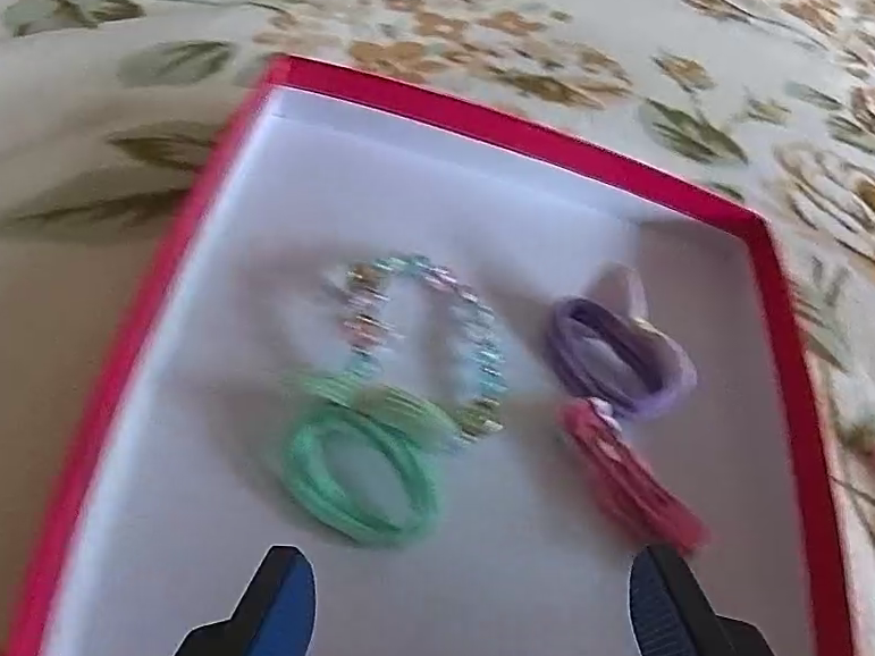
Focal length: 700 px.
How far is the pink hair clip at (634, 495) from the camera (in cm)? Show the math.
Physical size ≈ 5.8 cm
Opposite edges: (561, 410), (686, 556)
Size in pixels = √((686 - 561)² + (556 - 410)²) = 192 px
Depth = focal length · physical size / size in pixels = 700 · 5.8 / 192 = 21.1 cm
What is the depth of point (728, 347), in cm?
26.0
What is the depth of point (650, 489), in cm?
20.5
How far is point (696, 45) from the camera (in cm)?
39.7
